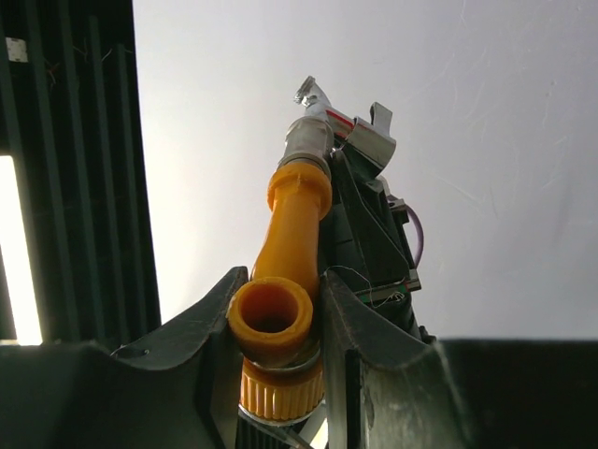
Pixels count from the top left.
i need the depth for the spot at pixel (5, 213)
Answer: 1.919 m.
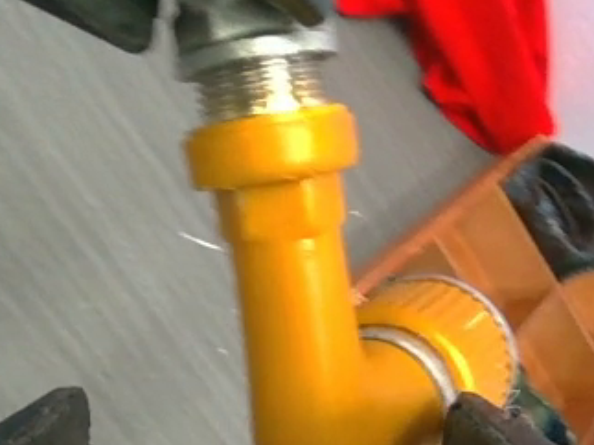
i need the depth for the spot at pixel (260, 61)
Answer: 0.110 m.
